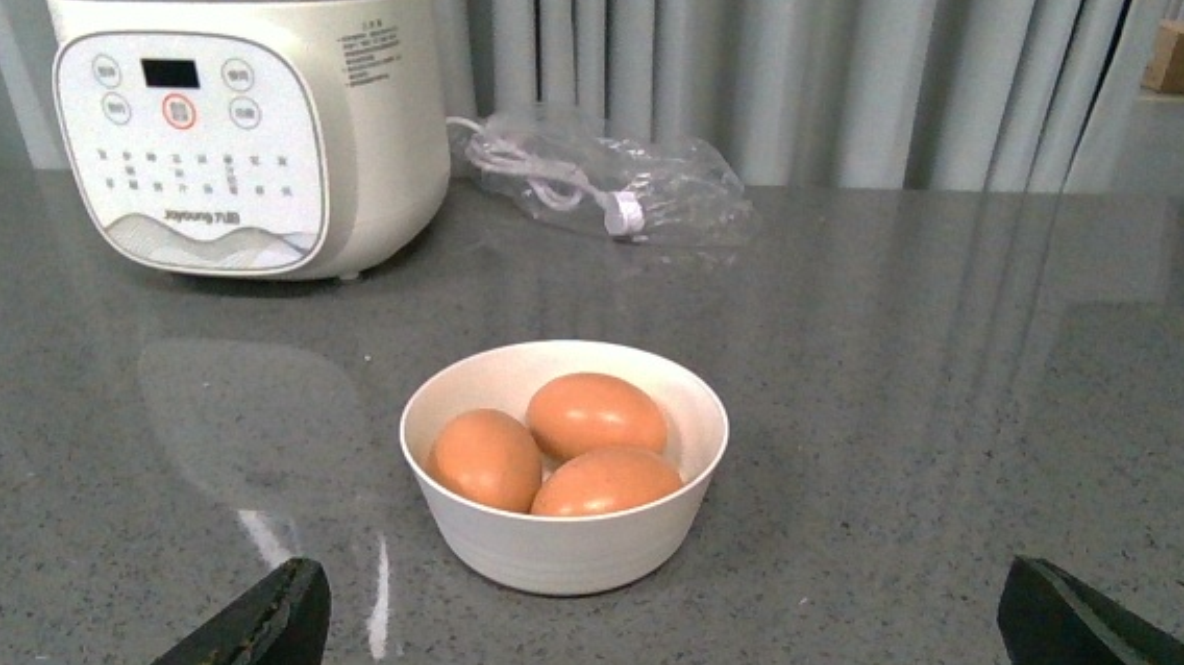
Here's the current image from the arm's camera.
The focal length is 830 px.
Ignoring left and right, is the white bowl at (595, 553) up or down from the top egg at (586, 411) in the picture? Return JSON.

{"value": "down"}

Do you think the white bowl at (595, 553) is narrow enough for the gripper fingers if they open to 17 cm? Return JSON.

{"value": true}

